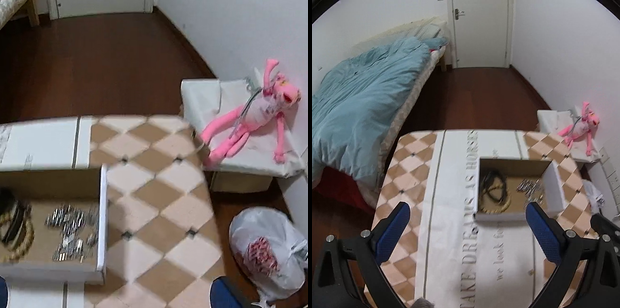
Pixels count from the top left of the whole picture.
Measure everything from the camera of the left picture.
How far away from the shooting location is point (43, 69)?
4.497 ft

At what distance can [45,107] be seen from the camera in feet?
3.733

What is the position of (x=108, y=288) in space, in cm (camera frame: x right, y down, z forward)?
(-4.8, 15.1, 25.7)

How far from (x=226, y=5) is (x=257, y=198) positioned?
0.868 m

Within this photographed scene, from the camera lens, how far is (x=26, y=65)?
1401 millimetres

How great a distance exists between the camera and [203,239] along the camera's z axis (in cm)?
31.2

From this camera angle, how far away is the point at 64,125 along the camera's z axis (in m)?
0.423

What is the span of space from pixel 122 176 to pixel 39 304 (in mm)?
207

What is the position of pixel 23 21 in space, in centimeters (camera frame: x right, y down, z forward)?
(-108.2, -127.5, 188.0)

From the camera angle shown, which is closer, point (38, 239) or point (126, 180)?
point (38, 239)

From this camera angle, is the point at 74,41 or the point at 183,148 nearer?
the point at 183,148

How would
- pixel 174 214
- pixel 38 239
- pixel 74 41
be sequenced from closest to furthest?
pixel 38 239 → pixel 174 214 → pixel 74 41

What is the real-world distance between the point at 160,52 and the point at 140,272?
1.552 meters

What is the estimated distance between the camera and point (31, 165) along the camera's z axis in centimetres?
36.0

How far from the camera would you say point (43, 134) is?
1.332ft

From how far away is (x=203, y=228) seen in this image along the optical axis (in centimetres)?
32.3

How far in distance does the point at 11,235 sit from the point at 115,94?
104.6 centimetres
